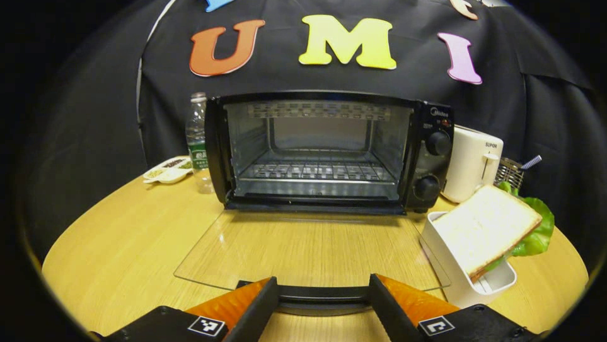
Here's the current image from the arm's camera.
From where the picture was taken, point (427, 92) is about 56.4cm away.
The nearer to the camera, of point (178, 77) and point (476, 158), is point (476, 158).
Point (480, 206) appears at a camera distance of 15.8cm.
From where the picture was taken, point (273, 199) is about 28.2cm away.
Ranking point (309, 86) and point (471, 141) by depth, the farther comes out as point (309, 86).
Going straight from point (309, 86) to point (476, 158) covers 53.4cm.
